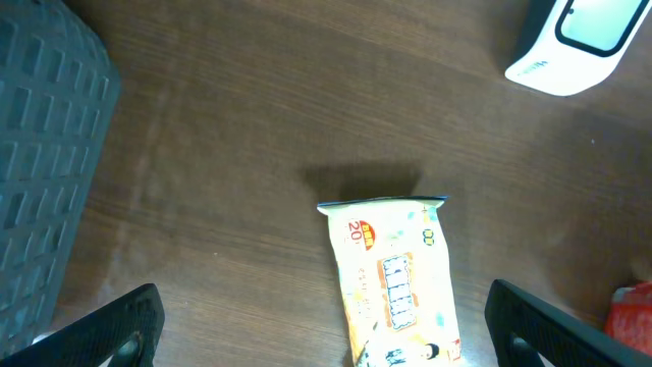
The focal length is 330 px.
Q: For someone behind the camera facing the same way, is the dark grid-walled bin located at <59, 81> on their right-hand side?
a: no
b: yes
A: a
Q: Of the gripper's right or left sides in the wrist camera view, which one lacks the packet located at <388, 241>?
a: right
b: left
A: b
